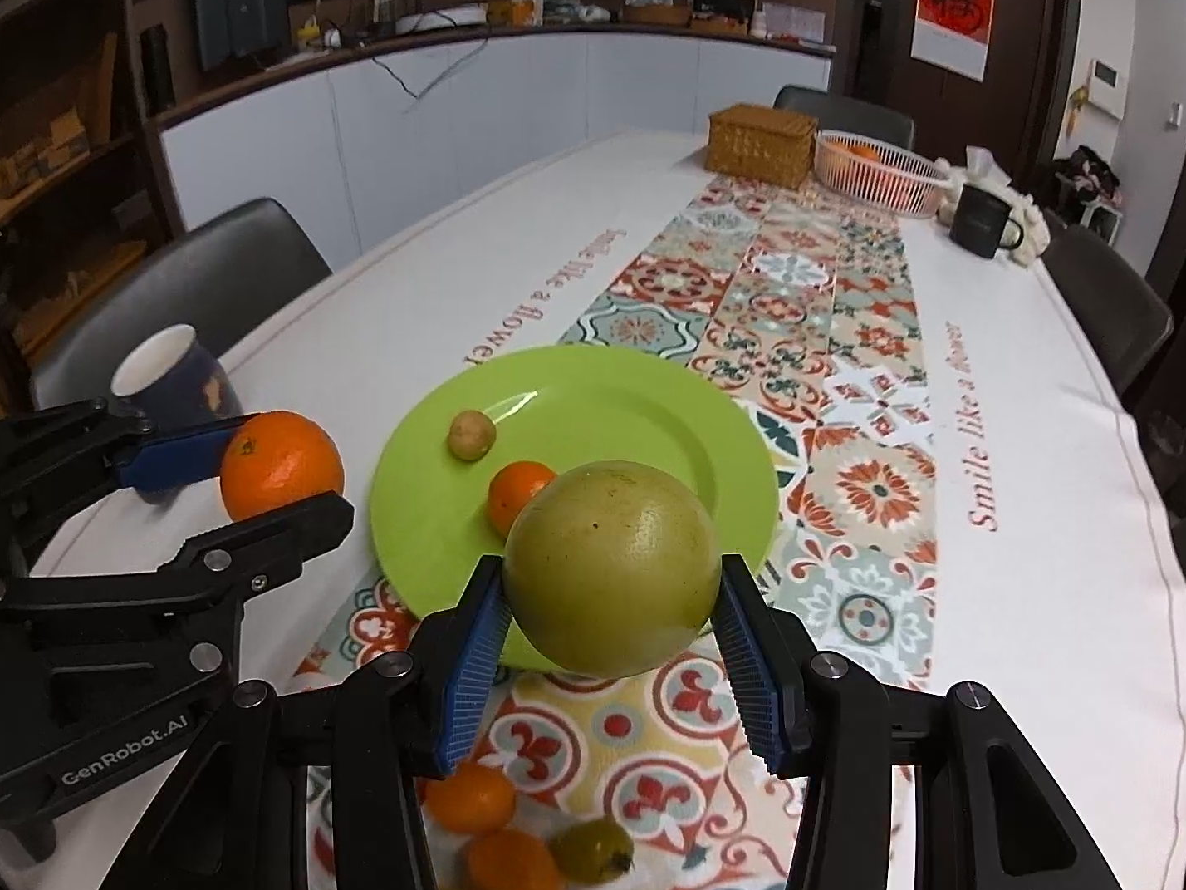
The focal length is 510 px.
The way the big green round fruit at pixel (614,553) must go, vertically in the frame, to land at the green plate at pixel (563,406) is up.
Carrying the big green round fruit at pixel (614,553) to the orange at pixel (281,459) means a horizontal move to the left in the frame.
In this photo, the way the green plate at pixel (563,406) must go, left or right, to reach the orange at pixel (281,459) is left.
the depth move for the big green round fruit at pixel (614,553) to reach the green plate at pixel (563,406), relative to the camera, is farther
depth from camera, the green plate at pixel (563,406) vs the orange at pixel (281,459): farther
